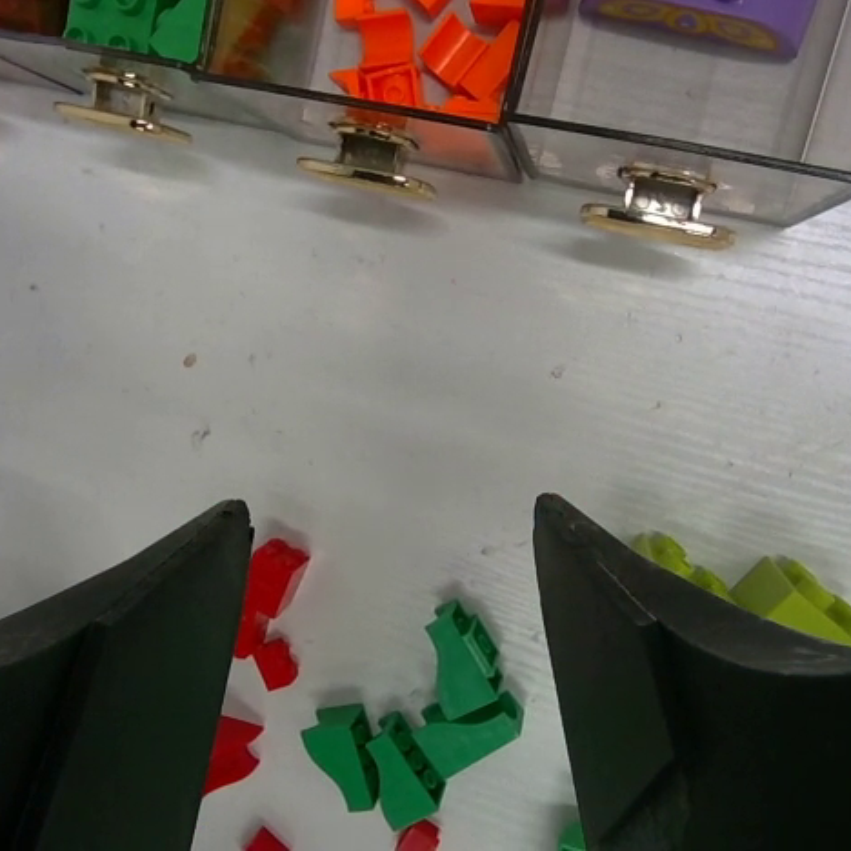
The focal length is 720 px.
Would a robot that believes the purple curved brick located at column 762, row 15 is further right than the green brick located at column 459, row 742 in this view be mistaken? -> no
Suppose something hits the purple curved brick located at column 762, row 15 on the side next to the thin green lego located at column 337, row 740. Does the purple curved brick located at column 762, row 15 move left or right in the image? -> right
